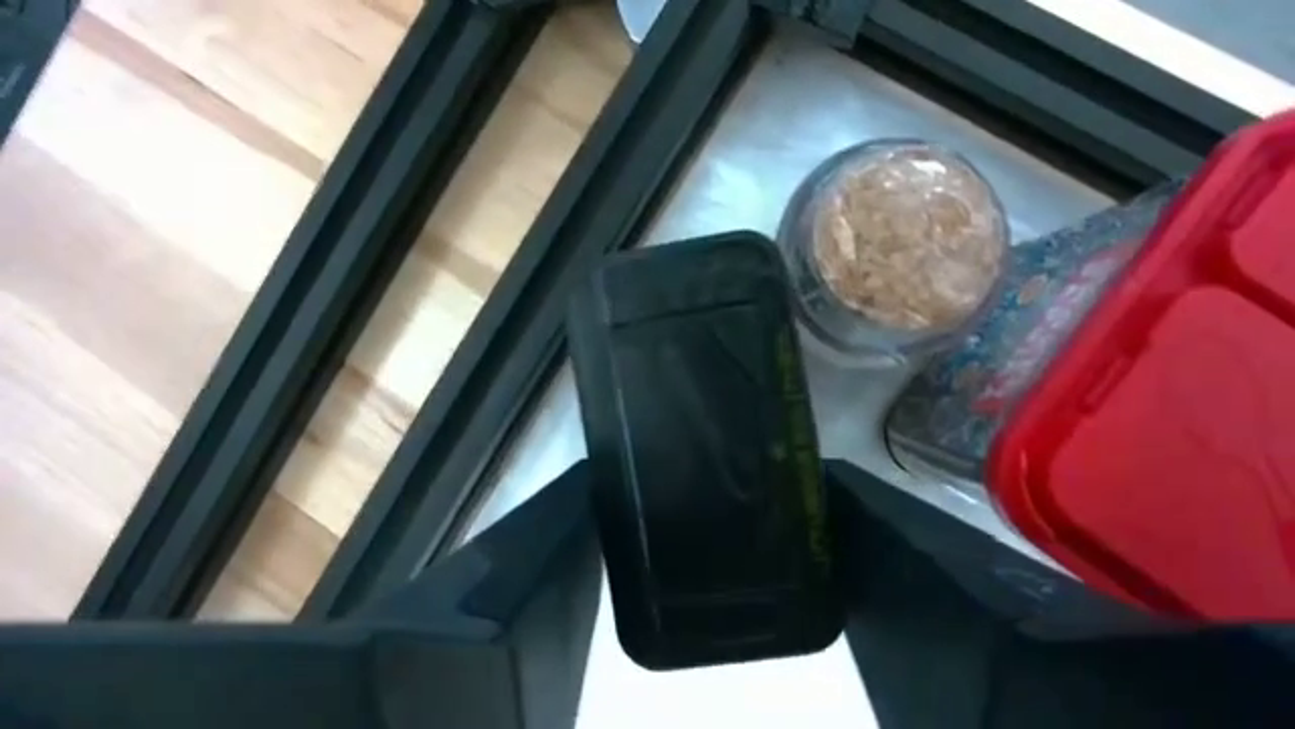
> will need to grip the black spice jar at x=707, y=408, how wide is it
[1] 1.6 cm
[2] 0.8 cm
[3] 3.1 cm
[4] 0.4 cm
3
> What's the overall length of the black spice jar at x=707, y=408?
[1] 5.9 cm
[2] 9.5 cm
1
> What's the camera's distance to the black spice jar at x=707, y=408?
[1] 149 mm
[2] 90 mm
2
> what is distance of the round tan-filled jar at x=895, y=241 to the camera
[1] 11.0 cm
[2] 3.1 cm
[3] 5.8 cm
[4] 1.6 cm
1
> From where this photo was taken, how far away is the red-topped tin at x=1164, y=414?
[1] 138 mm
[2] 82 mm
2
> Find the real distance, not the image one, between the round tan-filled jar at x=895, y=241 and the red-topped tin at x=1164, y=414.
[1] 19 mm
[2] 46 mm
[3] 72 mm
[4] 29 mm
2
